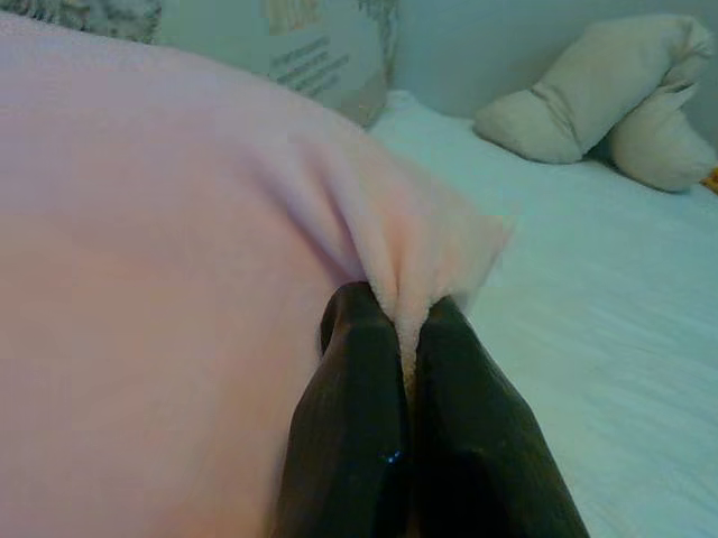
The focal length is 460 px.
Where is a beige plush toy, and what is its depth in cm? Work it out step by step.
Pixel: (595, 102)
Endpoints: (489, 103), (686, 103)
Span in pixels = 686 - 489 = 197 px
True span: about 35.7 cm
Distance = focal length * true span / span in pixels = 460 * 35.7 / 197 = 83.4 cm
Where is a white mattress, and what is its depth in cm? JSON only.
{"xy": [583, 336], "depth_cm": 47.0}
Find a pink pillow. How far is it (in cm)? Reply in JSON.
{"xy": [157, 281], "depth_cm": 10.1}
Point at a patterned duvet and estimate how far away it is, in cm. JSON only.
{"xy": [325, 50], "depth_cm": 68.4}
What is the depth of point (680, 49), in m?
0.80
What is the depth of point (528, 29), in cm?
90.4
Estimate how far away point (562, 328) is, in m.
0.47
